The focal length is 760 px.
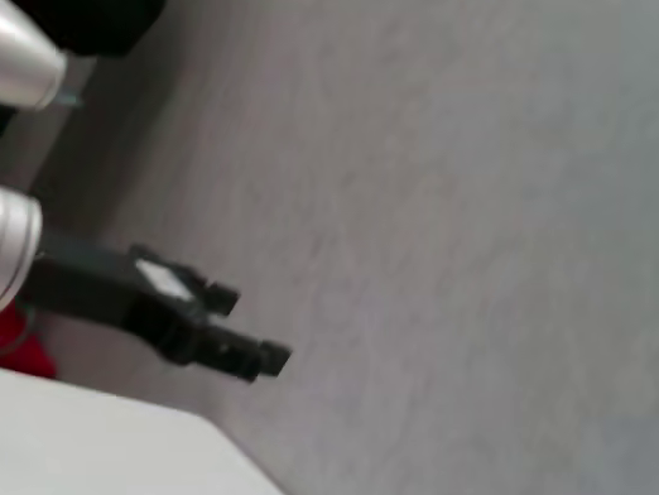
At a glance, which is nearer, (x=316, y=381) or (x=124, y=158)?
(x=316, y=381)

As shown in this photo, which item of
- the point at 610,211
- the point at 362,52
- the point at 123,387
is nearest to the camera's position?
the point at 610,211

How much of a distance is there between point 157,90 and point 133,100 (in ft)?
0.284

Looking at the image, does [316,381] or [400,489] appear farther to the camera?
[316,381]

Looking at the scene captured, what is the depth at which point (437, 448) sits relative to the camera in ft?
2.353

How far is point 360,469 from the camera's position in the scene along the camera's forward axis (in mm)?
778

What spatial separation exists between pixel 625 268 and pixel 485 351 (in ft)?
0.487

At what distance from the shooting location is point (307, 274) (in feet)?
3.058

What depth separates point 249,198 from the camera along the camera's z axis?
1079 mm

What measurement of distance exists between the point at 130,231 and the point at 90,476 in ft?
2.179

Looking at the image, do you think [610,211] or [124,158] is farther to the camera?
[124,158]

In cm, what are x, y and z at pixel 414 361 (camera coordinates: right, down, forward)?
(8.6, 11.5, 76.9)

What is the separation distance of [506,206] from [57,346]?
0.913 meters

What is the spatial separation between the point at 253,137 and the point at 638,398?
0.689 metres

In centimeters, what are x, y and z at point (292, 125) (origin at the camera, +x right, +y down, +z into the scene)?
(-5.1, -16.9, 105.6)

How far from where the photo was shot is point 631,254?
64.1 cm

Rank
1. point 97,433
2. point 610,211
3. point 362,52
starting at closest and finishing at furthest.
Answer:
point 610,211
point 97,433
point 362,52

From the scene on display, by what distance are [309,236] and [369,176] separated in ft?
0.364

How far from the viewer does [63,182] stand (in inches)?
63.33

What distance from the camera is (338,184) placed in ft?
3.091

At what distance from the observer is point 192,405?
3.356 feet

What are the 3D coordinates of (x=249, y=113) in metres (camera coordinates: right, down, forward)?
(-0.120, -0.202, 1.147)

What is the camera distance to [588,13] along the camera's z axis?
75.2cm
